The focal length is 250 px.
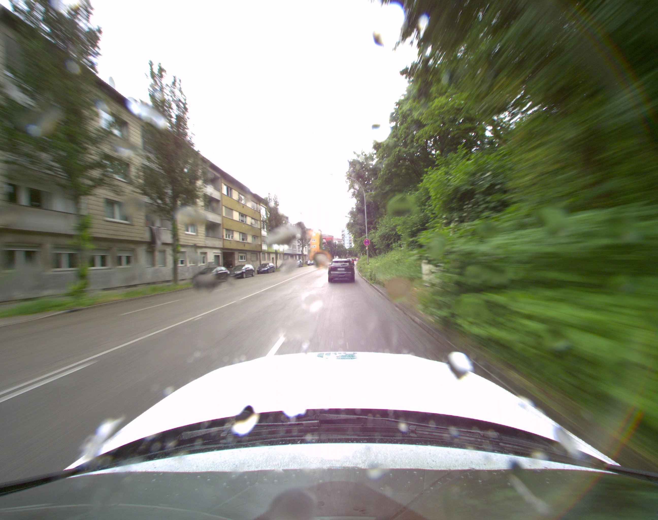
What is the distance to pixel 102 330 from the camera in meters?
6.06

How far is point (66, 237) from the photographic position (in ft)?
44.7

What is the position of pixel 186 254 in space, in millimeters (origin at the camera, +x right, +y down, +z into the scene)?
(-14487, -359, 24271)

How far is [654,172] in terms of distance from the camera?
504cm

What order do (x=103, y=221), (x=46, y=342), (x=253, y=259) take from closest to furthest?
(x=46, y=342) < (x=103, y=221) < (x=253, y=259)

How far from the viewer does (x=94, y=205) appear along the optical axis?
48.9ft

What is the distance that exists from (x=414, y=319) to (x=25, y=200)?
19585 mm

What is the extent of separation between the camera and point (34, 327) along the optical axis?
23.6 feet

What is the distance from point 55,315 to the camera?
8.62 metres

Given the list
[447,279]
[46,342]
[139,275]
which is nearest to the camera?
[447,279]

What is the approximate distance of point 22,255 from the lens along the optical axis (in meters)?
11.9

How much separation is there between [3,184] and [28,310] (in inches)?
265

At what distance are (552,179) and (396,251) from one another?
1714cm

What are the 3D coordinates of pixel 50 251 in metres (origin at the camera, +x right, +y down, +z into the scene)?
(-14.77, -0.37, 12.85)

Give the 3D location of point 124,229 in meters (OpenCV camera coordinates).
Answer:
(-14.46, -1.95, 17.05)

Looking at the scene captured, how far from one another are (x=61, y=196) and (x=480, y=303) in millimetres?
21313

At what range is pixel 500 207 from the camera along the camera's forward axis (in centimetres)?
1064

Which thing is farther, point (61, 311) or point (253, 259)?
point (253, 259)

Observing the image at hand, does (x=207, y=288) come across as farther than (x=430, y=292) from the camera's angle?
Yes

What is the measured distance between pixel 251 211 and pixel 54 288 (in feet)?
96.8

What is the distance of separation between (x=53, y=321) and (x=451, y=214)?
15.9 m

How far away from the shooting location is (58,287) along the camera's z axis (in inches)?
519

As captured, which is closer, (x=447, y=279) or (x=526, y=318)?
(x=526, y=318)
